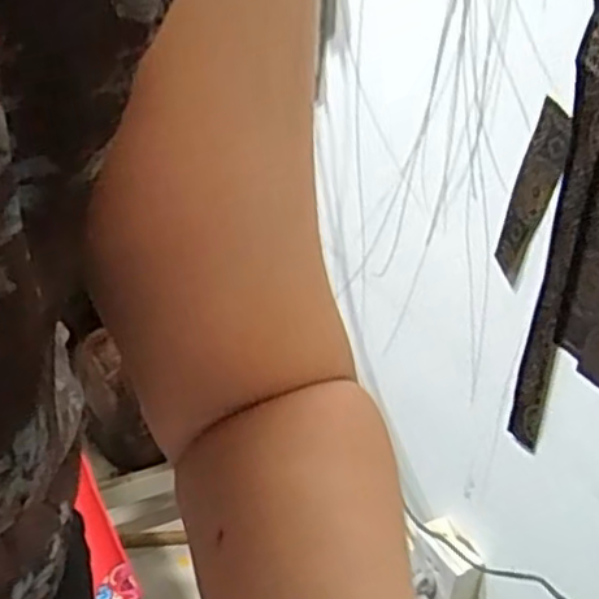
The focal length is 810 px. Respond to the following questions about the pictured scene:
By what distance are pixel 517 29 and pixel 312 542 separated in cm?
63.4

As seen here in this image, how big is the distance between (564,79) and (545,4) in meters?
0.068

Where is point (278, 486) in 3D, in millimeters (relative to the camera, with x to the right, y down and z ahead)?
(-7, 63, 267)

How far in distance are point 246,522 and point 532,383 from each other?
61.9cm

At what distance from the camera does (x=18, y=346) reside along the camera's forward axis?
0.225 m

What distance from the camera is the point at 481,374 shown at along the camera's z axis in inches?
34.50

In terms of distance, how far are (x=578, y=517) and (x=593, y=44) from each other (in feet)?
1.431

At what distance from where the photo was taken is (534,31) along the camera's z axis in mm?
740

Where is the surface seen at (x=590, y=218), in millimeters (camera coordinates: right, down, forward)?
(257, -69, 725)

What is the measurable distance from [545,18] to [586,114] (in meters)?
0.094

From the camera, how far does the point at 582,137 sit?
0.712 m

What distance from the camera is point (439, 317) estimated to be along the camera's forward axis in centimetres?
90.8

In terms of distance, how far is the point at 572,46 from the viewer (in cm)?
70.4

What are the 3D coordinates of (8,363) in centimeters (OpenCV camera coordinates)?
(-8.0, 1.8, 22.5)

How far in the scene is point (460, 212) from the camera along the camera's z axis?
2.822 feet

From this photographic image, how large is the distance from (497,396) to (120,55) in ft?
2.395

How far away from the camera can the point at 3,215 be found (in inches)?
7.93

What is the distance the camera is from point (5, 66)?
7.43 inches
